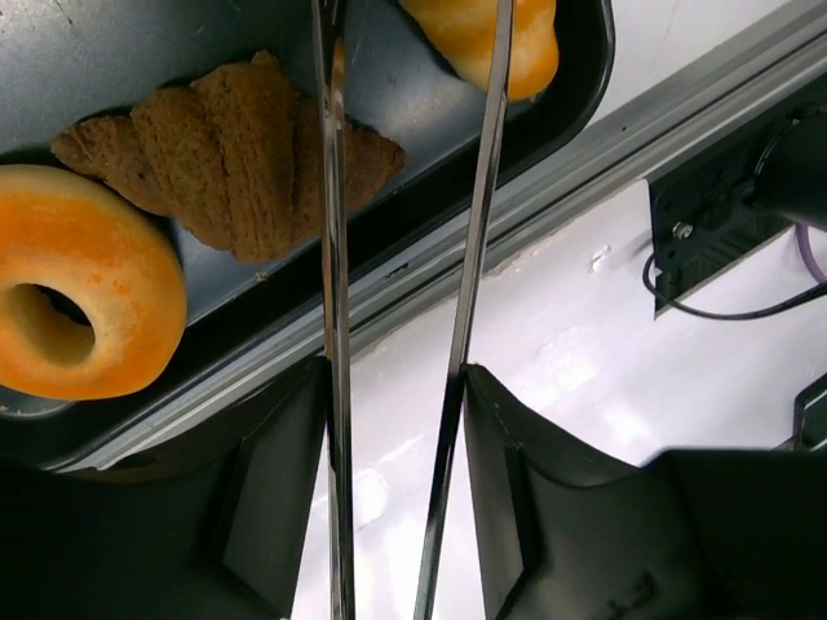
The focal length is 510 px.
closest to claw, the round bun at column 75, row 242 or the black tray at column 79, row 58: The round bun
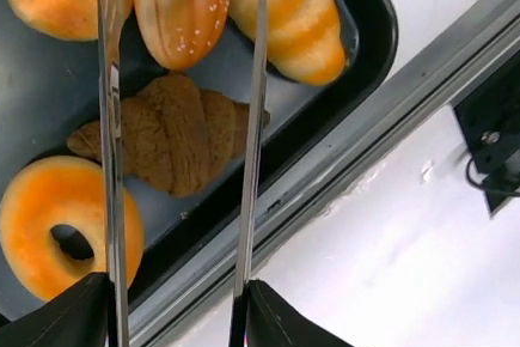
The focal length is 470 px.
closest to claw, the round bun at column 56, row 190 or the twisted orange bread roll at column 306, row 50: The round bun
